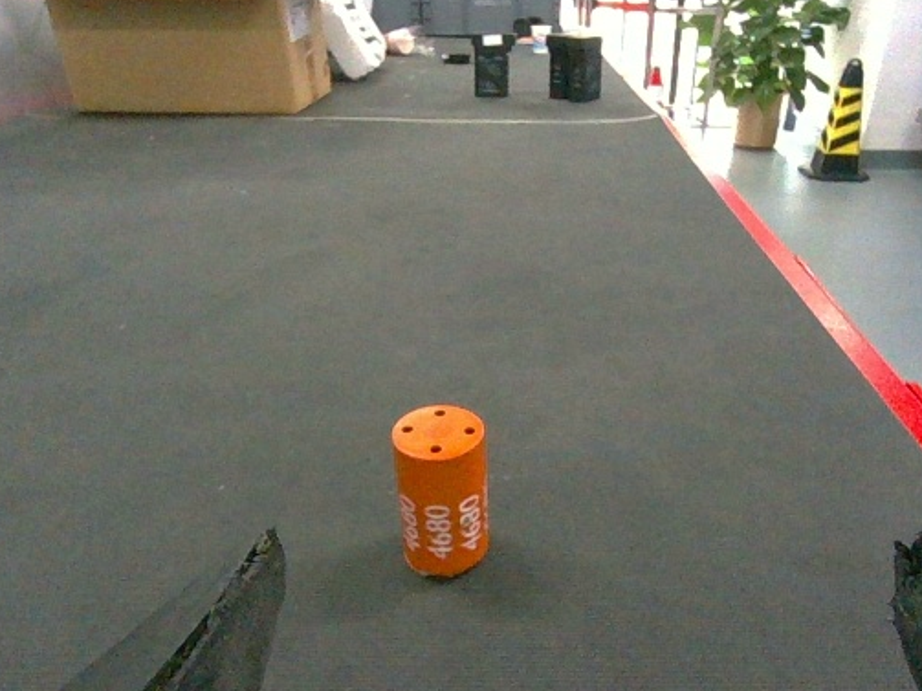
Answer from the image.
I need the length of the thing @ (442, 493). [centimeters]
8.8
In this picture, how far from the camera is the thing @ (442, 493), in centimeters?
34.7
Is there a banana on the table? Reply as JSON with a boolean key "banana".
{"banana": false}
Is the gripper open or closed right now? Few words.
Open, fingers apart
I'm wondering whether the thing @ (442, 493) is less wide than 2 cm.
no
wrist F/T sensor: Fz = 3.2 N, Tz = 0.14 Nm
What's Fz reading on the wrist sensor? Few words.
3.2 N
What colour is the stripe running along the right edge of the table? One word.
Red
